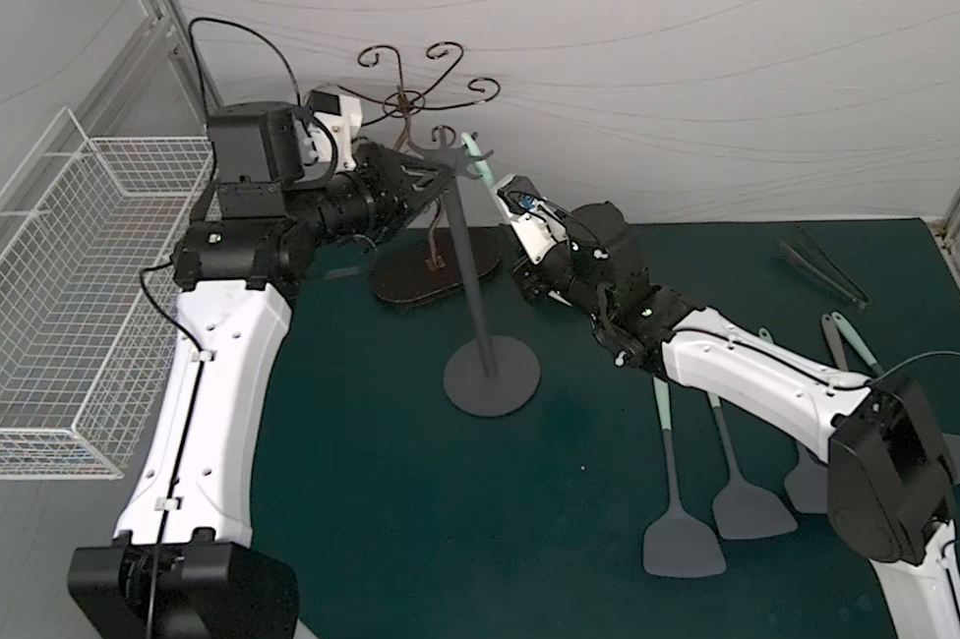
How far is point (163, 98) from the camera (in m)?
0.979
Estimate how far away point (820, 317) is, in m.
1.111
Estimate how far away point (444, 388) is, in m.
1.040
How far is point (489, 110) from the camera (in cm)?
91.2
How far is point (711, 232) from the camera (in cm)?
121.9
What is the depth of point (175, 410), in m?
0.458
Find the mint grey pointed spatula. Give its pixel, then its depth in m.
(840, 322), 1.112 m
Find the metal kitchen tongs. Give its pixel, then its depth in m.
(862, 298), 1.143 m
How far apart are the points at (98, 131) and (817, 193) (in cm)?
102.2
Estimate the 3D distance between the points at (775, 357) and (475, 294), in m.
0.413
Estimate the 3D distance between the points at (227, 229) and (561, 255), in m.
0.332
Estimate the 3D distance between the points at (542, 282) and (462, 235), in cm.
11.3
